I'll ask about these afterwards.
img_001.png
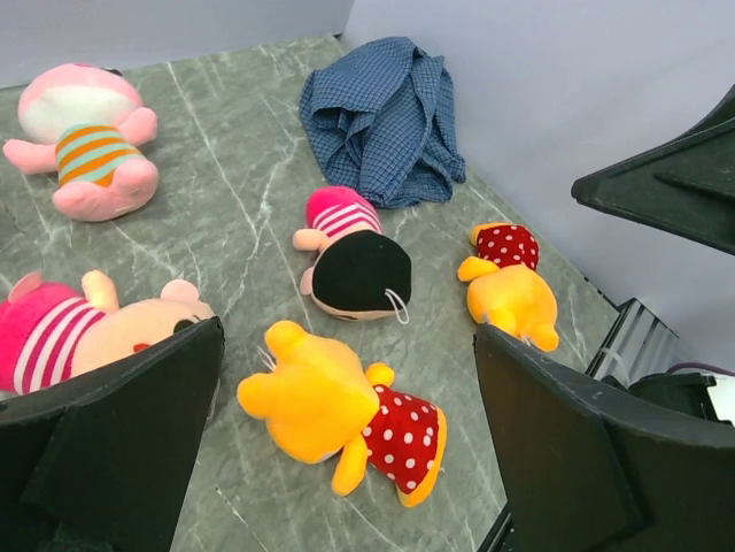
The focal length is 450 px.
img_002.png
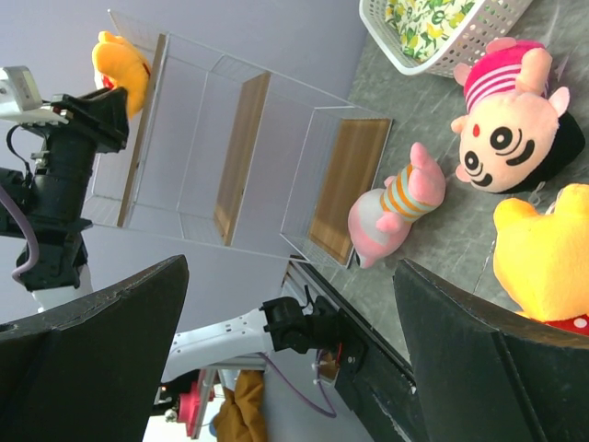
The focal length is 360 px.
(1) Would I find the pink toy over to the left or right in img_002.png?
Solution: right
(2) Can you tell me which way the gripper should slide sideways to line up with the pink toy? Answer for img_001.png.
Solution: left
